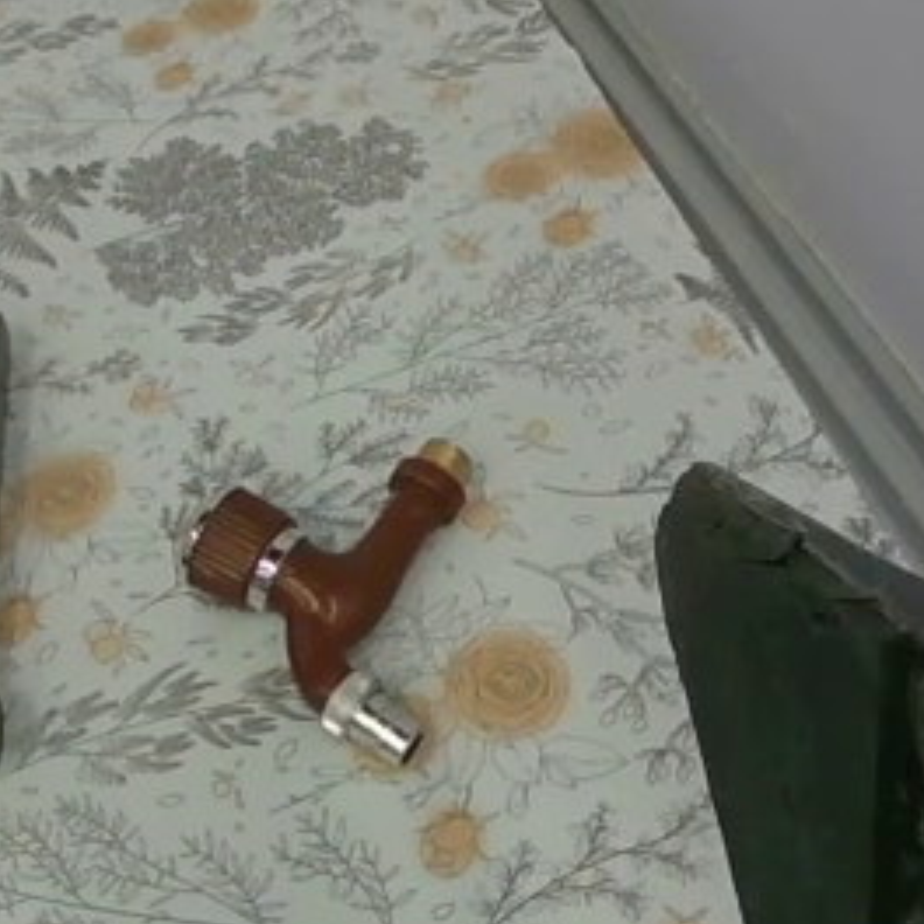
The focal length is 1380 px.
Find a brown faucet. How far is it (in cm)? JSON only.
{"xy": [246, 558], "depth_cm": 45.3}
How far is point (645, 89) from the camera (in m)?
0.632
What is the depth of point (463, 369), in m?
0.533
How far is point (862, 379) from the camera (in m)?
0.508
